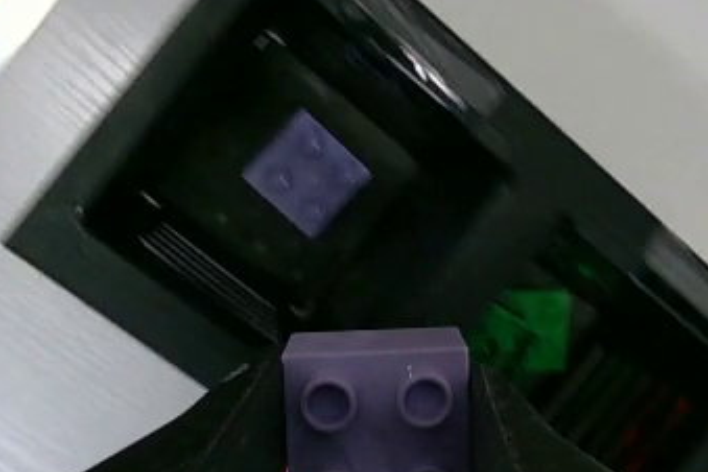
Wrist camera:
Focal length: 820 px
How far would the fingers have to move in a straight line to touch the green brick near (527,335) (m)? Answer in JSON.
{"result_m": 0.174}

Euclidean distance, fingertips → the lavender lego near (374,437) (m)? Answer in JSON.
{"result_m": 0.011}

